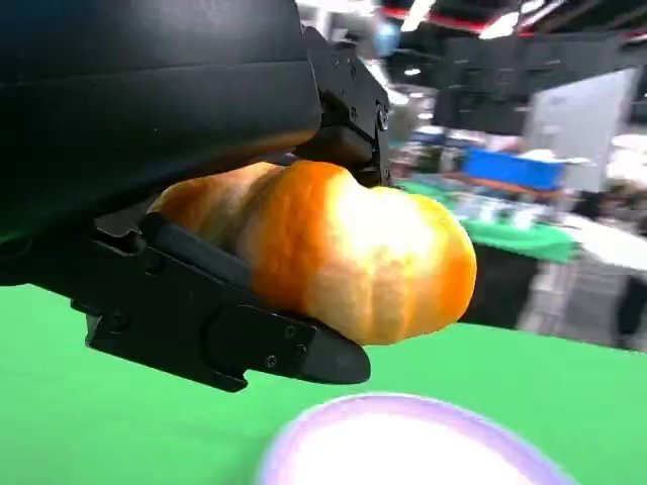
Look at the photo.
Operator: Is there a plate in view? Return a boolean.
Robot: True
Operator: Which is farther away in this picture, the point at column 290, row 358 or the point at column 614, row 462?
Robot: point at column 614, row 462
